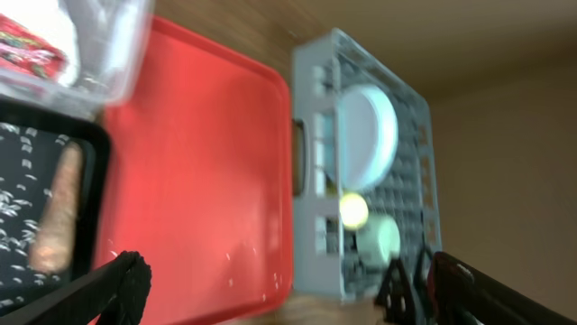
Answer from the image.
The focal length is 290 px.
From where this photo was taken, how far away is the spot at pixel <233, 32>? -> Its depth is about 497 mm.
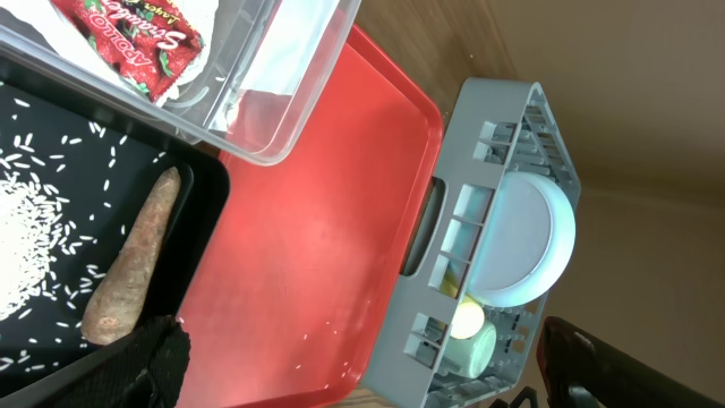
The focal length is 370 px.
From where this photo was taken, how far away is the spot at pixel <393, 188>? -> Its depth is about 477 mm.
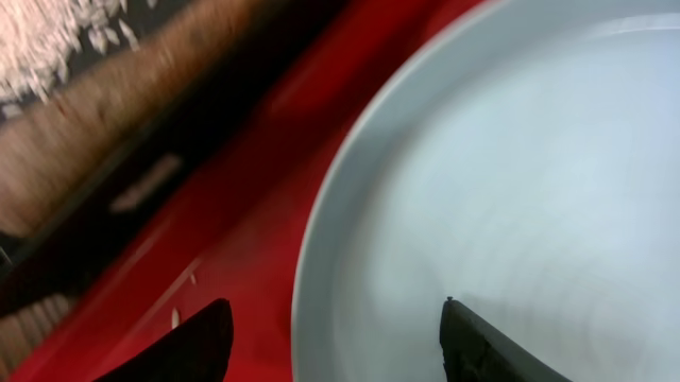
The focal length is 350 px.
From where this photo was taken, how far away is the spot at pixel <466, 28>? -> Its depth is about 94 mm.
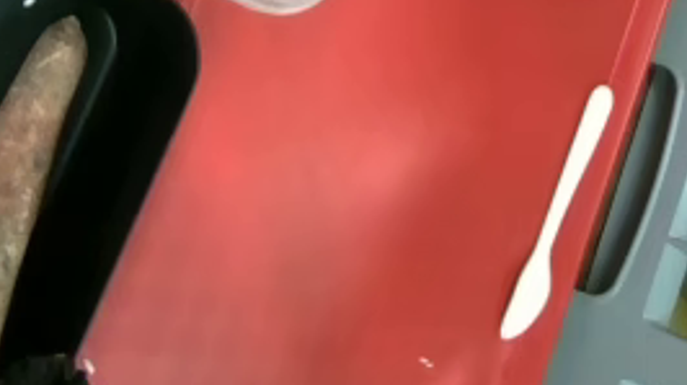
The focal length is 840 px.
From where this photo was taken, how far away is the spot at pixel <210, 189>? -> Its depth is about 341 mm.
